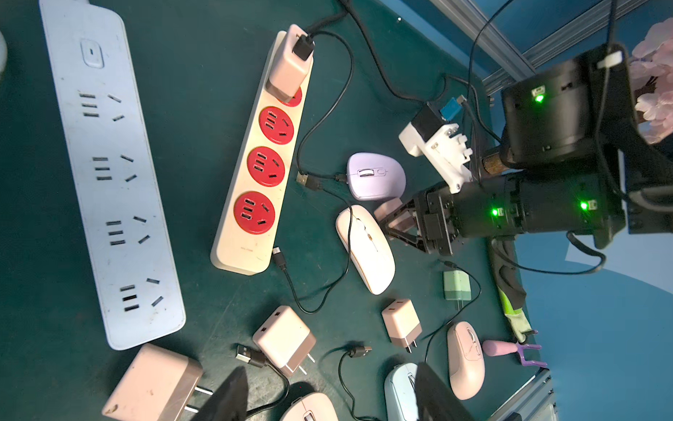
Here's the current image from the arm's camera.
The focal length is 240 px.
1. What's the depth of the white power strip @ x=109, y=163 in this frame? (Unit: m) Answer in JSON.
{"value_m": 0.163}
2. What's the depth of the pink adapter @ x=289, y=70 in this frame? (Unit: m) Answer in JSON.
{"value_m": 0.223}
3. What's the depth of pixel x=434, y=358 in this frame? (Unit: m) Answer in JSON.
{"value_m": 0.349}
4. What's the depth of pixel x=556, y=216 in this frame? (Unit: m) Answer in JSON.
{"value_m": 0.193}
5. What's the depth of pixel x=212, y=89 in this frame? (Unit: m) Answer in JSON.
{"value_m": 0.245}
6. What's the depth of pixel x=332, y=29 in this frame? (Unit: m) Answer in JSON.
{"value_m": 0.368}
